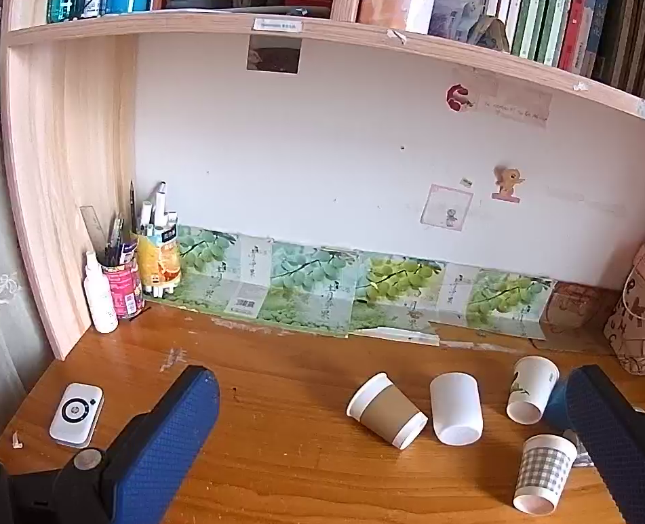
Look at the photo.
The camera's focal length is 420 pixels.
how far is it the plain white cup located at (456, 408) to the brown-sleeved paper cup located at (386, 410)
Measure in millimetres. 92 millimeters
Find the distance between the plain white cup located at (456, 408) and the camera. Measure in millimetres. 483 millimeters
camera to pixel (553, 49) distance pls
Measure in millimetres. 376 millimeters
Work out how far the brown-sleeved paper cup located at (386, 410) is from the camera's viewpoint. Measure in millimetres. 473 millimeters
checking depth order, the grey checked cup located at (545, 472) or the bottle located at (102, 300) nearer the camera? the grey checked cup
